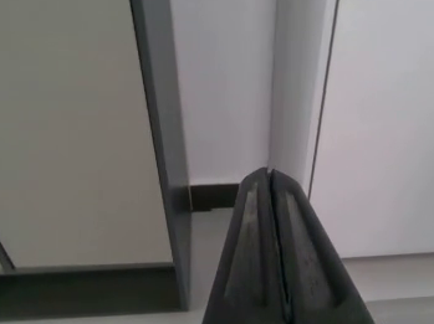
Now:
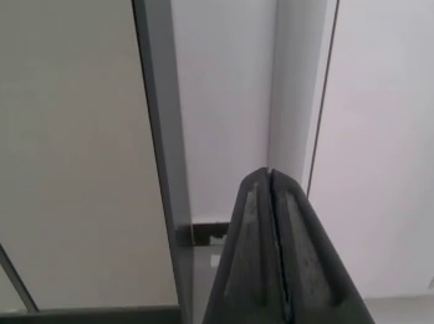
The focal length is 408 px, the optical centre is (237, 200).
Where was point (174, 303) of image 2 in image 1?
[169, 260]
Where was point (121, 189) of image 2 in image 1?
[102, 111]
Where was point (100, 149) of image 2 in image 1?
[74, 57]
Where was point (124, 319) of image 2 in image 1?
[115, 284]
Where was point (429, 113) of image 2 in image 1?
out of view
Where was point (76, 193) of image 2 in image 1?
[49, 116]
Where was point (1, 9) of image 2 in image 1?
out of view
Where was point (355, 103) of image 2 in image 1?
out of view
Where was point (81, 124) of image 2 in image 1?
[50, 22]
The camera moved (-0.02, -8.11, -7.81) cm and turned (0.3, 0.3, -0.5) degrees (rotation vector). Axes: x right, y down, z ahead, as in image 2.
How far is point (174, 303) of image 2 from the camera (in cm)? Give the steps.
Match in image 1: (169, 260)
Lens distortion: small
Without the rotation = (169, 260) rotated by (-0.3, -0.3, 0.5) degrees = (166, 262)
Parallax in y = 262 - 303 = -41 px
Pixels from centre = 262 - 200 = 62 px
Depth = (focal length * move down - pixels from centre * move ahead) / parallax = (408 * (-8.11) - 62 * (-7.81)) / (-41) = (-3308.88 - (-484.22)) / (-41) = -2824.66 / (-41) = 68.9 cm
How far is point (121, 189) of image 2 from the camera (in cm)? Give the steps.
Match in image 1: (102, 111)
Lens distortion: small
Without the rotation = (102, 111) rotated by (-0.3, -0.3, 0.5) degrees = (101, 112)
Parallax in y = 112 - 189 = -77 px
Pixels from centre = 112 - 200 = -88 px
Depth = (focal length * move down - pixels from centre * move ahead) / parallax = (408 * (-8.11) - (-88) * (-7.81)) / (-77) = (-3308.88 - 687.28) / (-77) = -3996.16 / (-77) = 51.9 cm
